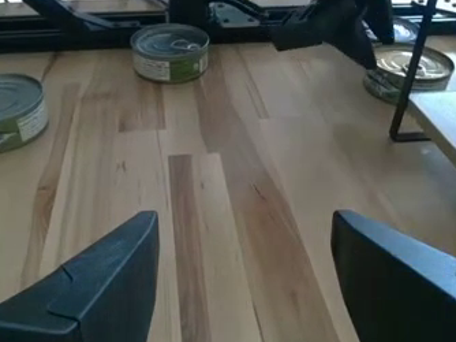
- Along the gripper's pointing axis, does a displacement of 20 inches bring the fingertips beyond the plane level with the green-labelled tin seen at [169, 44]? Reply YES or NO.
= YES.
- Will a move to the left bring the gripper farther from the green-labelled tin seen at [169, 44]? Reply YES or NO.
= NO.
